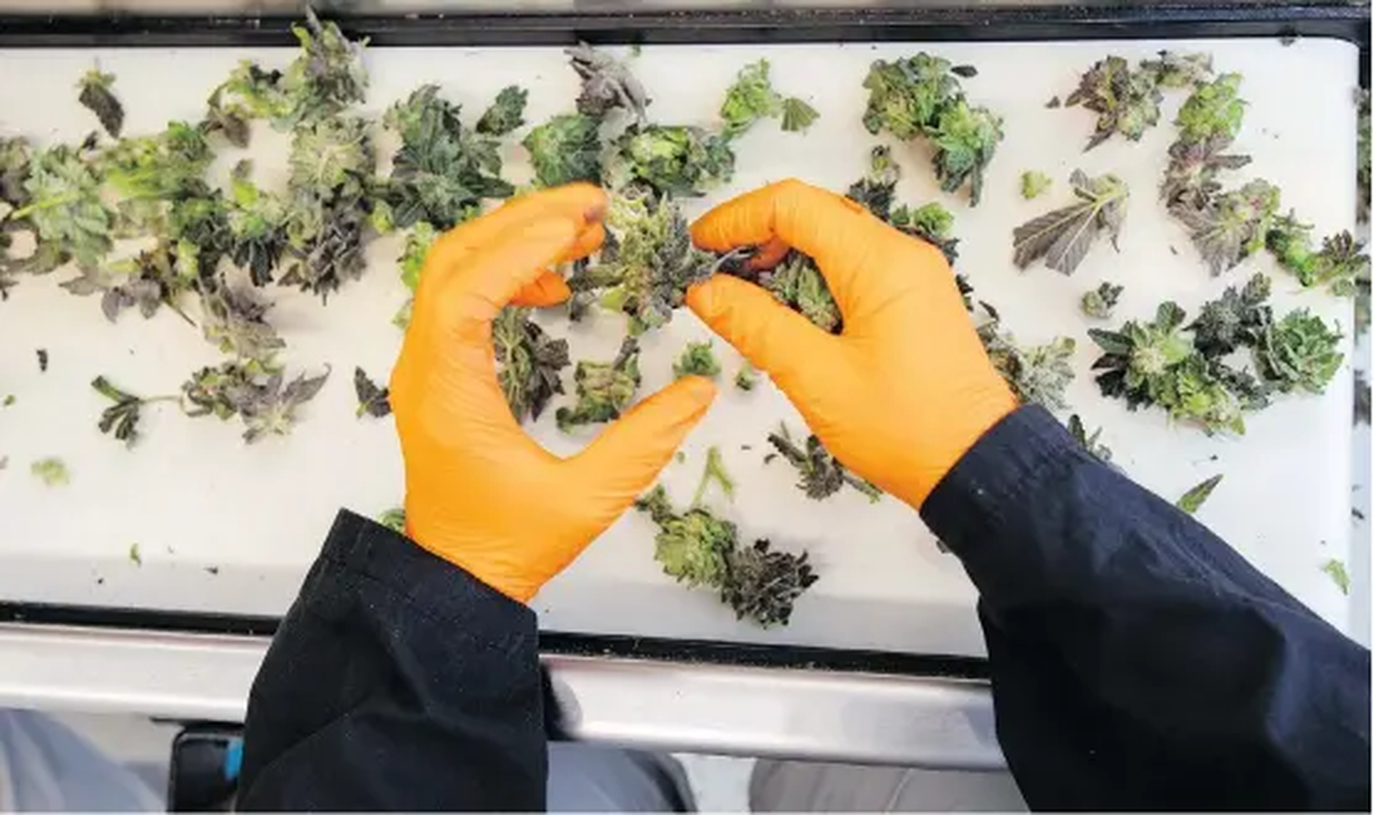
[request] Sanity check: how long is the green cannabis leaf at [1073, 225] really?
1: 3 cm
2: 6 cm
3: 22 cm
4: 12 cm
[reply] 2
